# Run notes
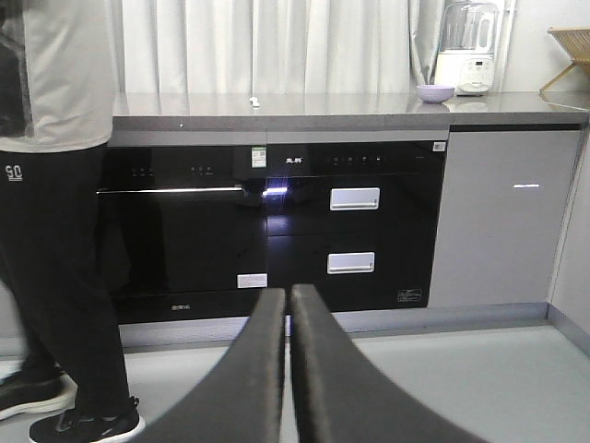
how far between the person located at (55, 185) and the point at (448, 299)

Roughly 137 centimetres in a straight line.

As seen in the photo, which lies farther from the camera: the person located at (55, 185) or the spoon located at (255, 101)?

The spoon, by depth.

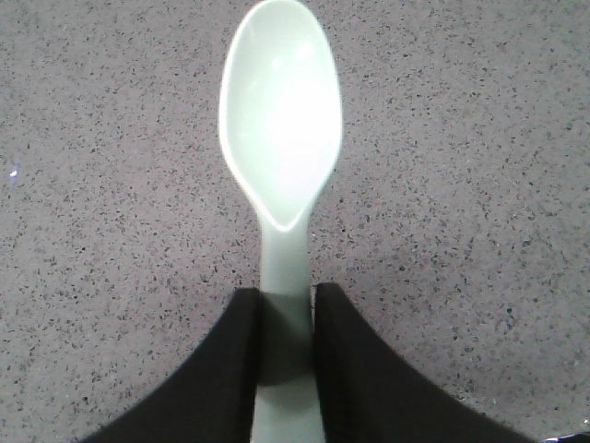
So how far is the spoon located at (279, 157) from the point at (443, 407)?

About 7 centimetres, straight-line.

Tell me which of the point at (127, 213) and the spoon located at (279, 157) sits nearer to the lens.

The spoon located at (279, 157) is nearer.

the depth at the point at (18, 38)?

Roughly 37 centimetres from the viewpoint.

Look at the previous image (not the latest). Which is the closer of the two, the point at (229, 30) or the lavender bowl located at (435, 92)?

That would be the lavender bowl located at (435, 92).

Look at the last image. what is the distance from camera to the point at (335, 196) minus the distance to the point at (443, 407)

It's 22 centimetres farther away.

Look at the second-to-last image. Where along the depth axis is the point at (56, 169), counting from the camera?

93 centimetres, roughly.

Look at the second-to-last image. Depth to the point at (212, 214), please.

The camera is 146 centimetres from the point at (212, 214).

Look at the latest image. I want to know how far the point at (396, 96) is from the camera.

Roughly 31 centimetres.

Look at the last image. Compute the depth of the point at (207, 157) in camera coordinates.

The depth is 31 centimetres.

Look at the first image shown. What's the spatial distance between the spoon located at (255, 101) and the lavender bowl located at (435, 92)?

They're about 63 centimetres apart.

